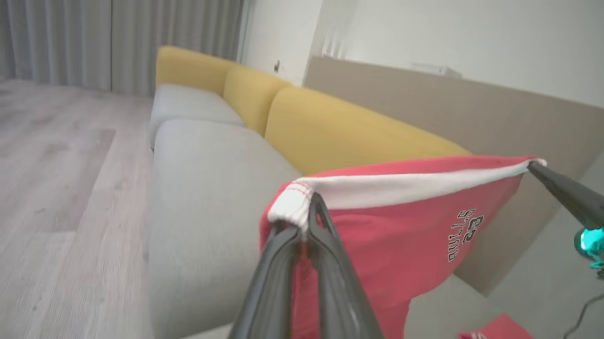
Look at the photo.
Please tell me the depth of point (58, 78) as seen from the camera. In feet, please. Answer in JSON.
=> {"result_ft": 7.9}
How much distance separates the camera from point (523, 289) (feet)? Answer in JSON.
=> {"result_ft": 2.5}
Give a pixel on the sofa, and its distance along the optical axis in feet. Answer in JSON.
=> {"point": [203, 188], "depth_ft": 2.3}
